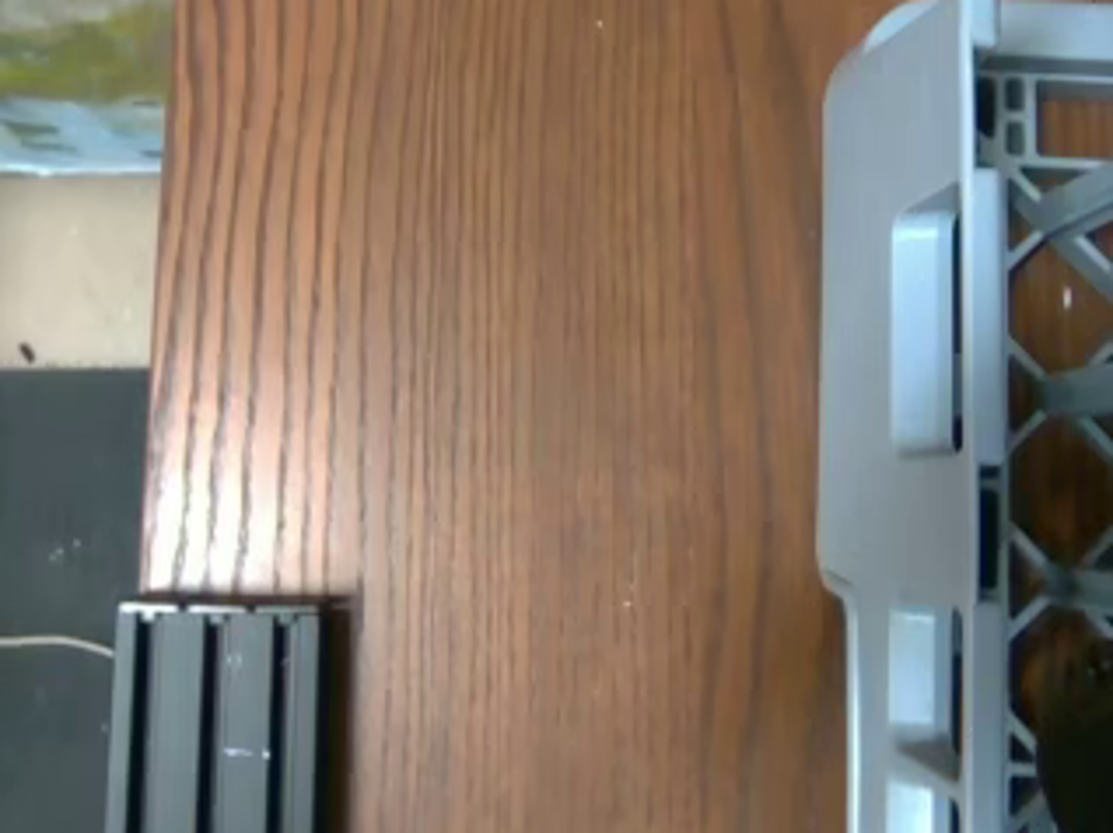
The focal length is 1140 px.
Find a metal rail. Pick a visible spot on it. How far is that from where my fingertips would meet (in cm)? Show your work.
Where the fingertips would meet: pixel (464, 718), depth ≈ 9.5 cm
Metal rail: pixel (218, 771), depth ≈ 32.0 cm
Ahead = object depth - fingertip depth = 32.0 - 9.5 = 22.5 cm
Right of the fingertips ≈ -7.2 cm
Down from the fingertips ≈ 9.5 cm
Total distance = sqrt(ahead^2 + right^2 + down^2) = sqrt(22.5^2 + (-7.2)^2 + 9.5^2) = 25.5 cm
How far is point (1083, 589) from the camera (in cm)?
32.2
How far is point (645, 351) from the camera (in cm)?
35.2
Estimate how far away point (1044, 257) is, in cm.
34.6
